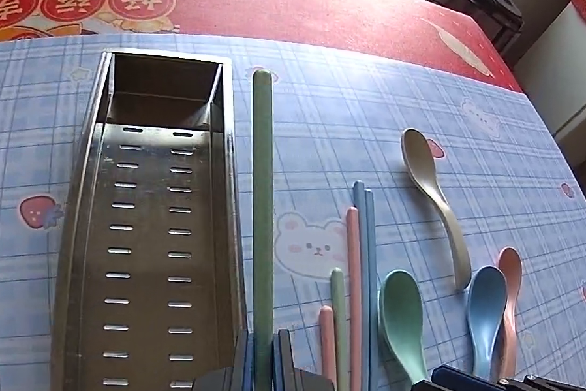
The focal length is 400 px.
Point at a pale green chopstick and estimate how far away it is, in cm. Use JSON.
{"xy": [262, 311], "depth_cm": 12.1}
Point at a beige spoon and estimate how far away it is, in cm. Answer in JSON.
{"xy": [417, 155], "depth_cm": 33.6}
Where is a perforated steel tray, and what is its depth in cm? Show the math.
Position in the image: (149, 308)
Endpoints: (62, 246), (240, 255)
Size in the image = sqrt((240 - 62)^2 + (255 - 246)^2) = 178 px
Physical size ≈ 9.4 cm
Depth = focal length * physical size / size in the image = 400 * 9.4 / 178 = 21.1 cm
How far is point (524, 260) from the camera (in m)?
0.347
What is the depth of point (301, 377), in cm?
9.5
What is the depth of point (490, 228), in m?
0.348
